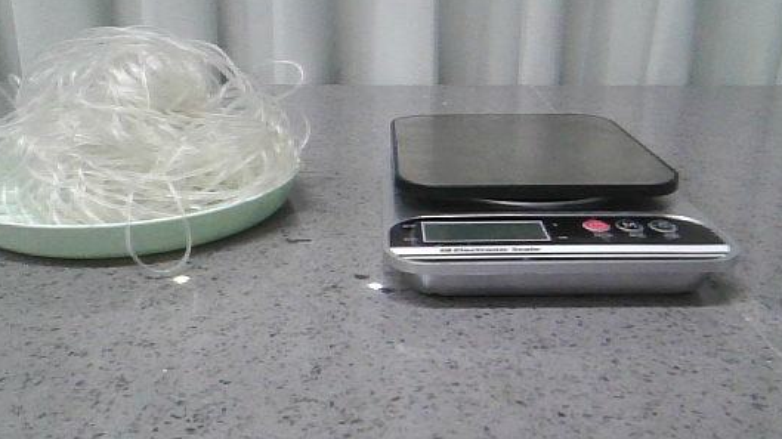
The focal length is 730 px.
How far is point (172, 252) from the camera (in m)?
0.341
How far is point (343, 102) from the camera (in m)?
0.852
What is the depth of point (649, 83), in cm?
76.4
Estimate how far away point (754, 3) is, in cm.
79.5
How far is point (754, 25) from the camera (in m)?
0.800
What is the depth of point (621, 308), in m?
0.302
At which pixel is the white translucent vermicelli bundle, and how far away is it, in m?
(123, 124), 0.343 m
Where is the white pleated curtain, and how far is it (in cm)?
(358, 3), 80.4 cm
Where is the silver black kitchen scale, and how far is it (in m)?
(528, 206), 0.343 m
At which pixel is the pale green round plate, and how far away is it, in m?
(92, 212), 0.343 m
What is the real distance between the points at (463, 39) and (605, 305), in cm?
59.2
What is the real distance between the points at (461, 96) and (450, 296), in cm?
59.0
